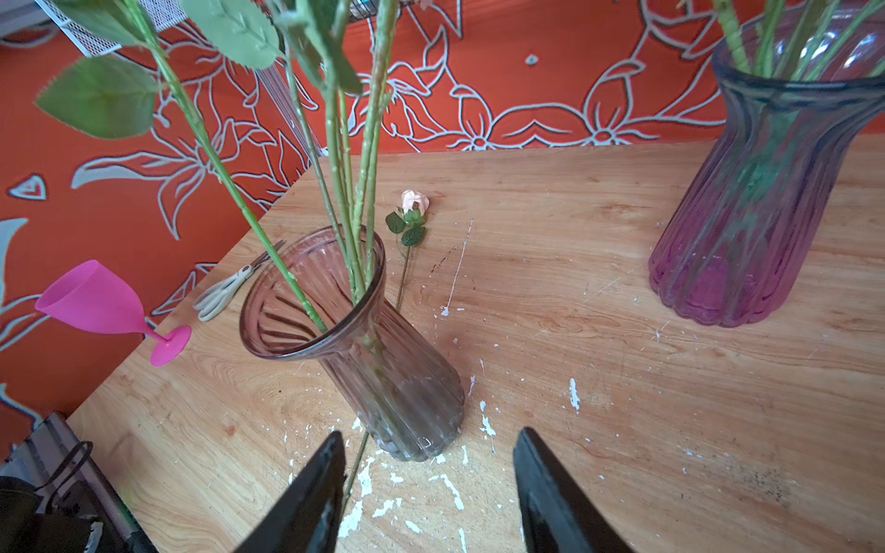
(1) What's the planar correction from the current tool axis to the stem at x=139, y=20 (metres)?
Solution: 0.152m left, 0.123m up
(2) how far sideways is the vase at x=398, y=383 from the tool tip
I need it in metres.
Solution: 0.023m left
(3) What is the remaining forward travel for the fingers to reach the stem at x=139, y=20 (metres)?
Solution: 0.142m
(4) The vase at x=398, y=383 — how far ahead of the fingertips along the approach axis (metres)?
Solution: 0.110m
